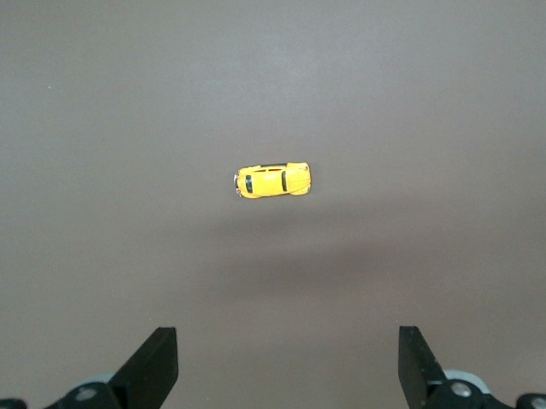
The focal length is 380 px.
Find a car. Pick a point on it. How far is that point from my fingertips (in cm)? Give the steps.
Where the fingertips would meet: pixel (289, 332), depth ≈ 16.4 cm
Car: pixel (263, 181), depth ≈ 53.3 cm
Ahead = object depth − fingertip depth = 53.3 − 16.4 = 36.9 cm
Right of the fingertips ≈ -5.9 cm
Down from the fingertips ≈ -7.6 cm
Straight-line distance = √(ahead² + right² + down²) = √(36.9² + (-5.9)² + (-7.6)²) = 38.1 cm
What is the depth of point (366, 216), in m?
0.575
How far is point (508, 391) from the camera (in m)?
0.634
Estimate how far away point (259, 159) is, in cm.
55.5
